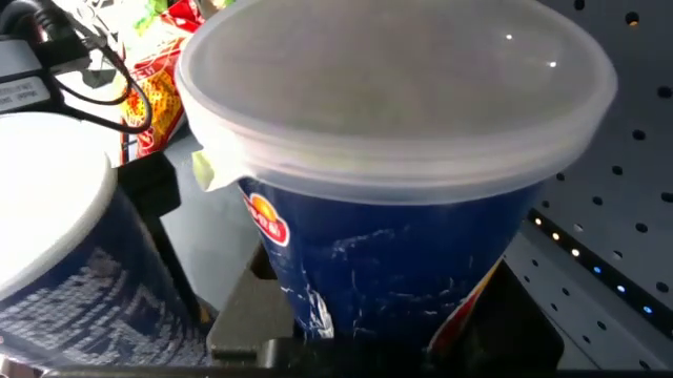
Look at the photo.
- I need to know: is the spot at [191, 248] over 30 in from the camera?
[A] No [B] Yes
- A
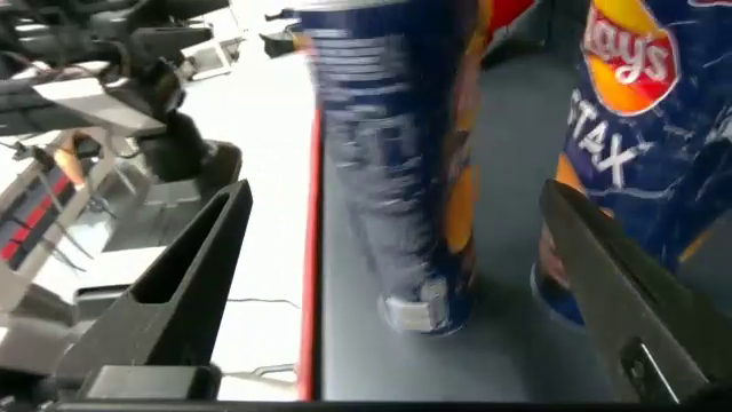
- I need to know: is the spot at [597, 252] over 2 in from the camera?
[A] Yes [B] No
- A
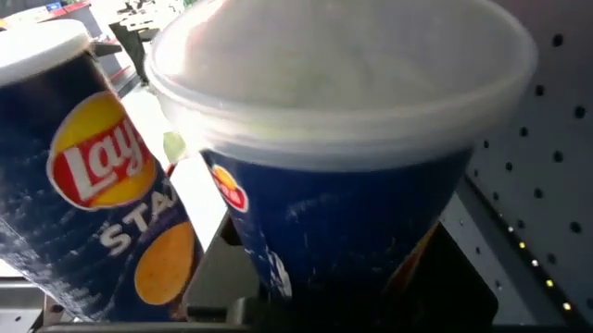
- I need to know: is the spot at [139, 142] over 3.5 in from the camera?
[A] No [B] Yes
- B
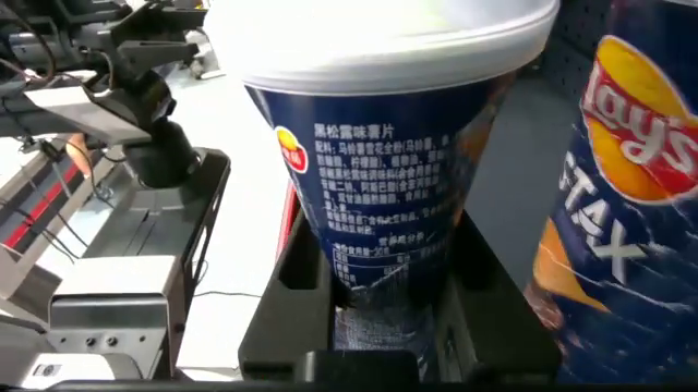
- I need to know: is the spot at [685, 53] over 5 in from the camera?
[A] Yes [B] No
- B
